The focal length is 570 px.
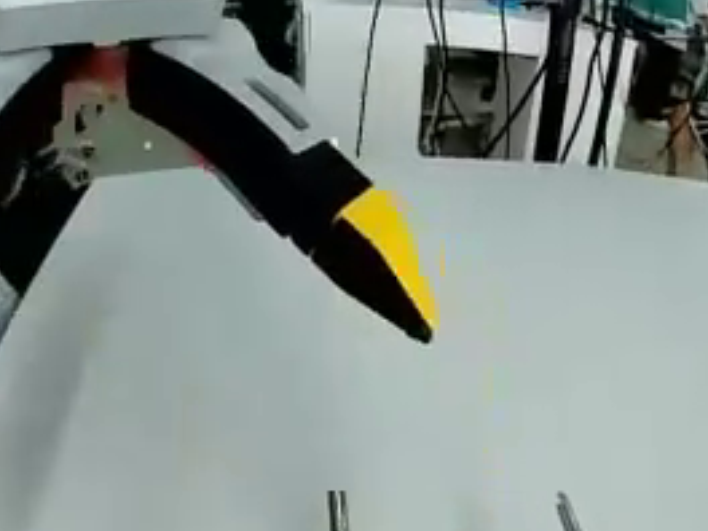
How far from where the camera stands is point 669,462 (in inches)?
7.78

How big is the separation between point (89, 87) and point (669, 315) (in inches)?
11.95

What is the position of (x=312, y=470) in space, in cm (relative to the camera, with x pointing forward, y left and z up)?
(19.1, 1.4, -7.2)

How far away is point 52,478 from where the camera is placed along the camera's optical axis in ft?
0.58

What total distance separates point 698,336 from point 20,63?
1.086 ft

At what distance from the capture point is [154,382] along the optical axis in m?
0.23

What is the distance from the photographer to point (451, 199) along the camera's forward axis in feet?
1.29

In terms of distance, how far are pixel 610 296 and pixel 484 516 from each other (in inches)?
6.84

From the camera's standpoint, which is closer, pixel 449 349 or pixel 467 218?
pixel 449 349

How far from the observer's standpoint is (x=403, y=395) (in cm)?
22.6

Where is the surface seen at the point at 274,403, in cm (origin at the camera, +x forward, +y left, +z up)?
(21.9, 3.1, -5.4)

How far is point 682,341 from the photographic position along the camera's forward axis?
0.27m

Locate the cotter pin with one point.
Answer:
(336, 524)

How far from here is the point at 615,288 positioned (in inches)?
12.13

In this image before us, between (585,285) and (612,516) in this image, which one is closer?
(612,516)

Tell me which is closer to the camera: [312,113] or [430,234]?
[312,113]

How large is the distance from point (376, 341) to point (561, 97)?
60.3cm

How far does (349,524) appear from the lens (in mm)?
172
